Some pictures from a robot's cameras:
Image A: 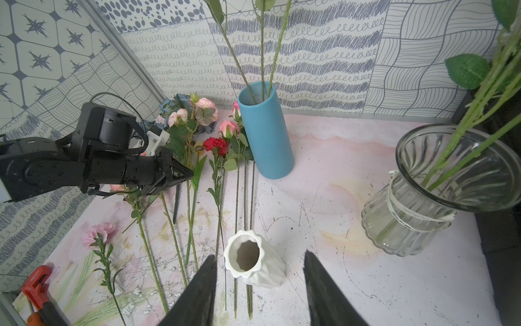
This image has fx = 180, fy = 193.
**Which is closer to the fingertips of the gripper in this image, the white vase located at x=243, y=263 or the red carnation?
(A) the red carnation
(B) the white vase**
B

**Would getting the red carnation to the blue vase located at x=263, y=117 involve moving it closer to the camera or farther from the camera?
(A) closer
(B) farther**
A

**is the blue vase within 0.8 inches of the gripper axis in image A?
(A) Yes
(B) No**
A

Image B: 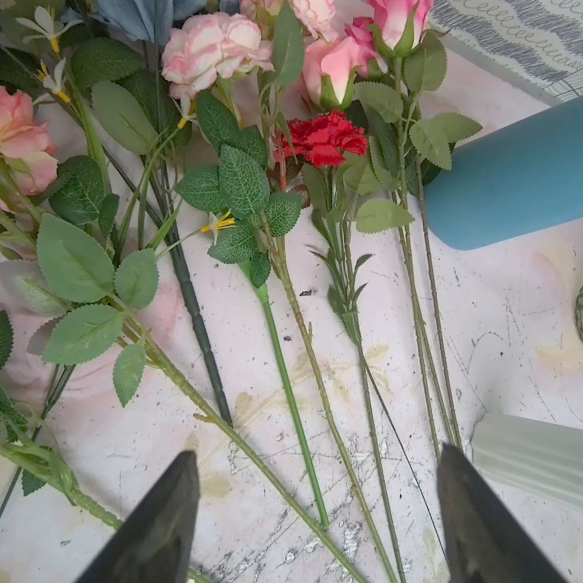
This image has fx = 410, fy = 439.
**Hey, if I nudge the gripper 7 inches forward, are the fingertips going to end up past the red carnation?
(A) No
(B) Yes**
A

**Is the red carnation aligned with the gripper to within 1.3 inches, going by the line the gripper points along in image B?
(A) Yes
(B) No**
A

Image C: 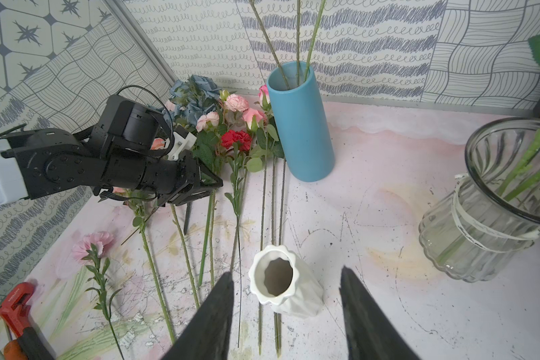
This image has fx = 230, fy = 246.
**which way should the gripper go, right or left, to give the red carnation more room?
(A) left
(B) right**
B

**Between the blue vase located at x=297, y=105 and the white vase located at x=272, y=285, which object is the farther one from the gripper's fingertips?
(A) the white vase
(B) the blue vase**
B

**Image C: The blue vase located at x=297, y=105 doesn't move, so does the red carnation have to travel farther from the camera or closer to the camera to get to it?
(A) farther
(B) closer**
B

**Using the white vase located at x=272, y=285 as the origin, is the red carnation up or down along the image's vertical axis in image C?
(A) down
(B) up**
B

